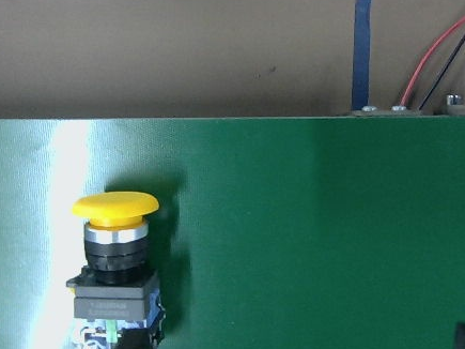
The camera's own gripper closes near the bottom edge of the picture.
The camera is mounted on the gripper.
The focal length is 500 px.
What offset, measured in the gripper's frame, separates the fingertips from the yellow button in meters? 0.080 to the left / 0.025 up / 0.073 forward
